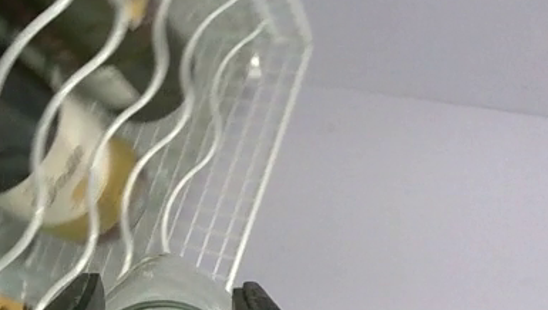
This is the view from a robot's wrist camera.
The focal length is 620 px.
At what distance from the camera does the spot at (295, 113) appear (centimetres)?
That's 72.8 centimetres.
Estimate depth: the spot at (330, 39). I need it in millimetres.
Roughly 687 millimetres.
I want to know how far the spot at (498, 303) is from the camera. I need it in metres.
It's roughly 0.549 metres from the lens.
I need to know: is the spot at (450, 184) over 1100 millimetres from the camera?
No.
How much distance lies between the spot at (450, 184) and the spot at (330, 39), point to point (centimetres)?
The distance is about 19.7 centimetres.
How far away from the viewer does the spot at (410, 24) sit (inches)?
I'd say 25.3 inches.
